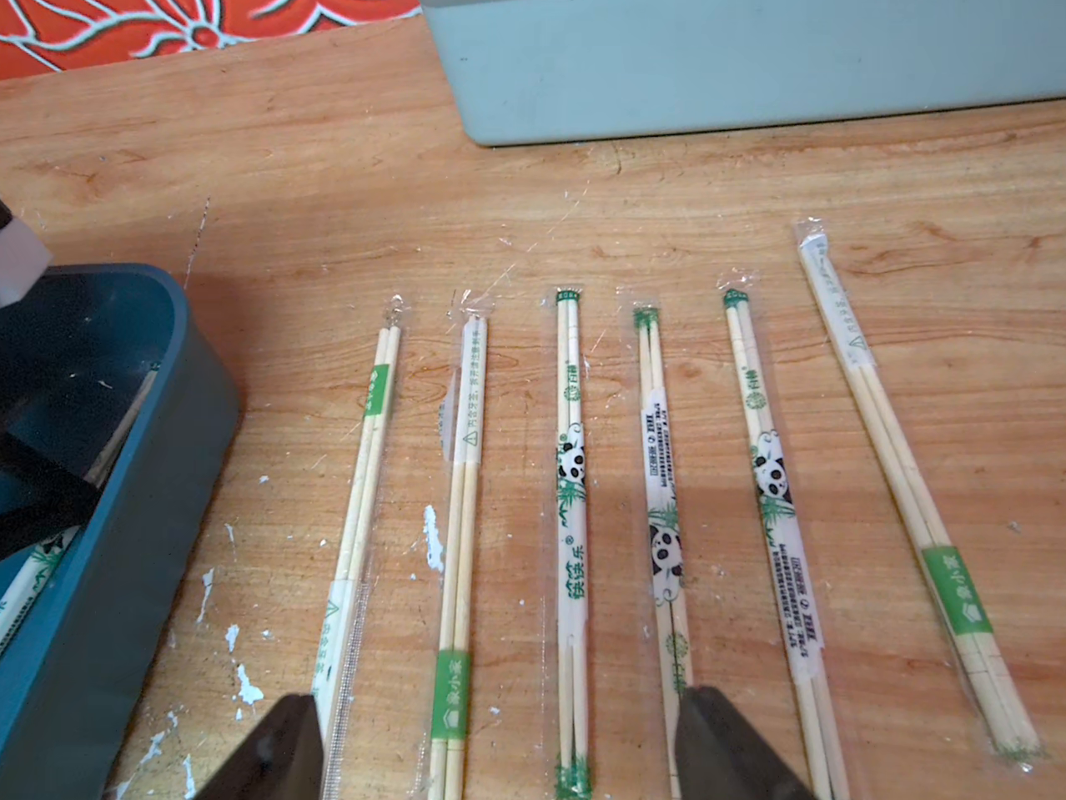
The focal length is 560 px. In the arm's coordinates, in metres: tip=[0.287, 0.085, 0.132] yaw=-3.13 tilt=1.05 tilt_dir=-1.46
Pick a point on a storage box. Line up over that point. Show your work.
Storage box: pixel (611, 25)
Going straight down, the gripper lands at: (557, 759)
Error right in the image ≈ 0.046 m
Error up in the image ≈ 0.286 m
Image right, in the arm's axes = (cos(yaw), sin(yaw)) = (cos(-3.13), sin(-3.13)) = (-1.000, -0.012)
Image up, in the arm's axes = (-sin(yaw), cos(yaw)) = (0.012, -1.000)
Move = error right · image right + error up · image up = 0.046 · (-1.000, -0.012) + 0.286 · (0.012, -1.000) = (-0.043, -0.287) m
Goal = tip + move = (0.287, 0.085) + (-0.043, -0.287) = (0.244, -0.202) m
Length of the move = √((-0.043)² + (-0.287)²) = 0.290 m
Lined up to begin with (within 0.02 m)? 0.290 ≥ 0.02, so no
